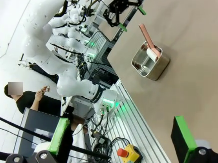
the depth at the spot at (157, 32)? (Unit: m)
~0.826 m.
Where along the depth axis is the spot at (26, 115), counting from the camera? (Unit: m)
~1.266 m.
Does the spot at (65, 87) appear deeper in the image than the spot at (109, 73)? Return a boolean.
False
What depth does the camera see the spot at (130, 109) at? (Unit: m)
~1.008 m.
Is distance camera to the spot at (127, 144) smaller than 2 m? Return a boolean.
True
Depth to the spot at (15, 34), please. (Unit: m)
~4.264 m.
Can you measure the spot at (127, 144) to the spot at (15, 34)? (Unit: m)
~4.532 m.
